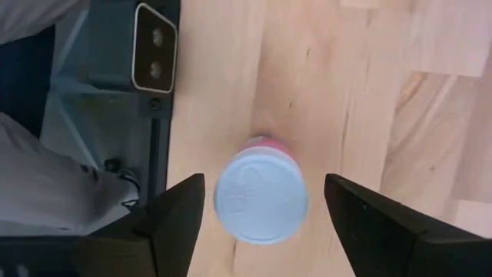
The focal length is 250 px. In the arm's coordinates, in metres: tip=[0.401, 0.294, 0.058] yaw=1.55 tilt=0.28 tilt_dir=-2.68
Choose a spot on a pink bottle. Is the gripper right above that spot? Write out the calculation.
Pink bottle: at (261, 196)
Going straight down, the gripper lands at: (268, 183)
Offset right in the image ≈ -0.001 m
Offset up in the image ≈ 0.001 m
Image right, in the arm's axes = (cos(yaw), sin(yaw)) = (cos(1.55), sin(1.55)) = (0.021, 1.000)
Image up, in the arm's axes = (-sin(yaw), cos(yaw)) = (-1.000, 0.021)
Move = offset right × image right + offset up × image up = -0.001 × (0.021, 1.000) + 0.001 × (-1.000, 0.021) = (-0.001, -0.001) m
Target = tip + move = (0.401, 0.294) + (-0.001, -0.001) = (0.400, 0.293) m
Distance to move = √((-0.001)² + (-0.001)²) = 0.001 m
Lined up (within 0.02 m)? 0.001 < 0.02, so yes
